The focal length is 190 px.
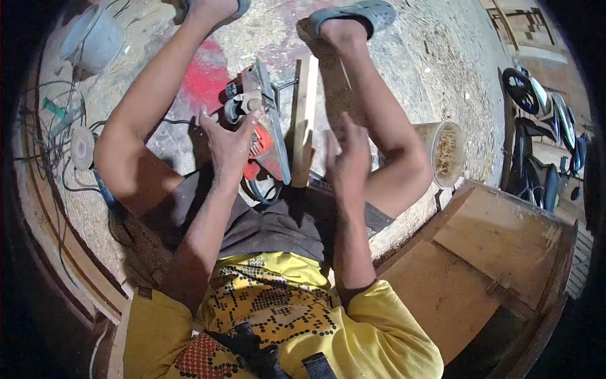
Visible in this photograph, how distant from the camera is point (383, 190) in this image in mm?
386

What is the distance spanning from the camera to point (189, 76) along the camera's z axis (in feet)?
1.22

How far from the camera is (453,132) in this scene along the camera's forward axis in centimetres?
46.6

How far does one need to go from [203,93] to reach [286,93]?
0.710 ft

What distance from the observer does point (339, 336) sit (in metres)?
0.18

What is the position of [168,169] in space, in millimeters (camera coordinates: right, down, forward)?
(-279, -35, 330)

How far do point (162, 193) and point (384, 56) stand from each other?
2.368ft

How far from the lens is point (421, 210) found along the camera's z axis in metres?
0.70

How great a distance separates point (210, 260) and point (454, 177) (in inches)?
27.55

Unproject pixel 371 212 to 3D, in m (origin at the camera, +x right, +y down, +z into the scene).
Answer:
(0.149, 0.056, 0.402)

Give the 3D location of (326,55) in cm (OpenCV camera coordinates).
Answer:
(6.7, -37.1, 45.6)

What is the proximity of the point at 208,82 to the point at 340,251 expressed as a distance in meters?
0.51

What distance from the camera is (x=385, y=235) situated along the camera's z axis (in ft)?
2.23

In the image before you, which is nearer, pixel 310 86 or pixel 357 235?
pixel 357 235

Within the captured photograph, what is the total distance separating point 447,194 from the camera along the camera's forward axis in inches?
27.90

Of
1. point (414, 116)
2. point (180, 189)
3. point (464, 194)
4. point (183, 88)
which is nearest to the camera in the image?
point (180, 189)

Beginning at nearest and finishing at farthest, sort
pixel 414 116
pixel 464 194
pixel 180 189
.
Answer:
pixel 180 189
pixel 414 116
pixel 464 194

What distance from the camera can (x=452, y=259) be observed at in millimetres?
490

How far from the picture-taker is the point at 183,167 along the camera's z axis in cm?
43.2

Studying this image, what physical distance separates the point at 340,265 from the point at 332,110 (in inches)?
15.84

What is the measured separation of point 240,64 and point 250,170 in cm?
27.4

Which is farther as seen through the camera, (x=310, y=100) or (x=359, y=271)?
(x=310, y=100)
